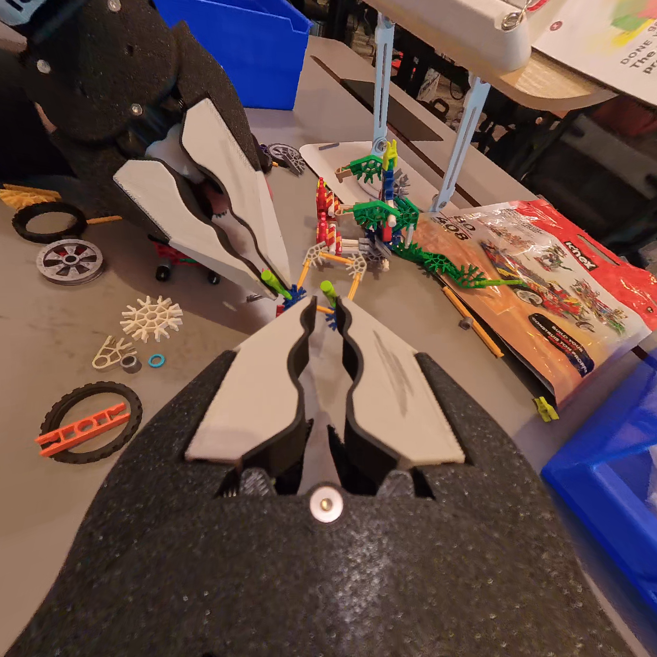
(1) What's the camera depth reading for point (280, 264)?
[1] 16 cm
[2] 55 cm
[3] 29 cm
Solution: 1
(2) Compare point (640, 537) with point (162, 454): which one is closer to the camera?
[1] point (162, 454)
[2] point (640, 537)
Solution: 1
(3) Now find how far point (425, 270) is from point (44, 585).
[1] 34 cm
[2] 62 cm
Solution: 1
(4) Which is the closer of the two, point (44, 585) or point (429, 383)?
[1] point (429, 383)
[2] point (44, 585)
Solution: 1
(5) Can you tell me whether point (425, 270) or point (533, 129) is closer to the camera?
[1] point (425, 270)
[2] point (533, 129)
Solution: 1
